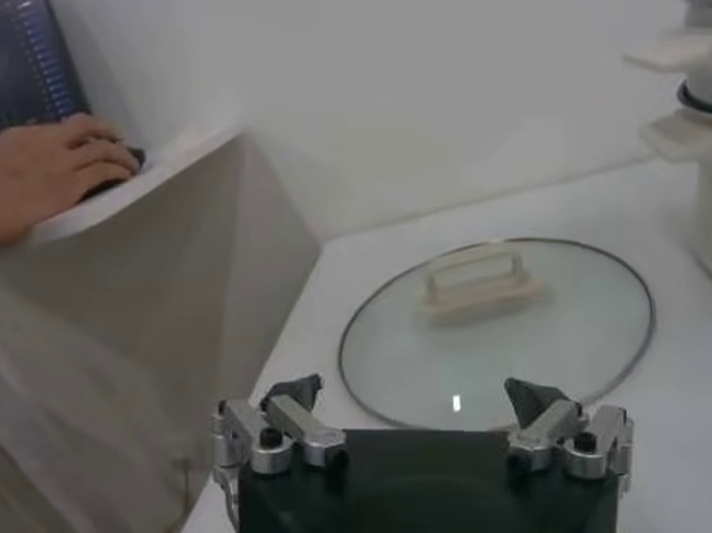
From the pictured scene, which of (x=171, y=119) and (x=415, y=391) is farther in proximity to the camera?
(x=171, y=119)

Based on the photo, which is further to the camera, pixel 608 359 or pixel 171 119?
pixel 171 119

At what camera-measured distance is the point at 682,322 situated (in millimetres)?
340

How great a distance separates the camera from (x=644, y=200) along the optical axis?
1.677 feet

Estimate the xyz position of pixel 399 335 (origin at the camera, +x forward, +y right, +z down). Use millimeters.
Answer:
(444, 41, 64)

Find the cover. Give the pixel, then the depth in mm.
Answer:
(496, 326), 409 mm

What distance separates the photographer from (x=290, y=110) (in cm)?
66.2

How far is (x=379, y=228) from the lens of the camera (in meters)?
0.71

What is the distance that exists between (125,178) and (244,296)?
0.37m

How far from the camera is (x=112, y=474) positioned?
3.653ft

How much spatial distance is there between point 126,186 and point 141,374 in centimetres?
59.4

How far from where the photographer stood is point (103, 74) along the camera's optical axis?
0.69 metres

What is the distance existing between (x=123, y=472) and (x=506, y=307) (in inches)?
40.73

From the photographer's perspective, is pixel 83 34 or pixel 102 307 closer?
pixel 83 34

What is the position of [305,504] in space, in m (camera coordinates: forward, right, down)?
(0.126, -0.013, 0.063)

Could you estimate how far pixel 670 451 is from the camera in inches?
10.28

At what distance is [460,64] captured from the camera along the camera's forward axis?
59.3 centimetres

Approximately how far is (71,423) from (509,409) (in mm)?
1045
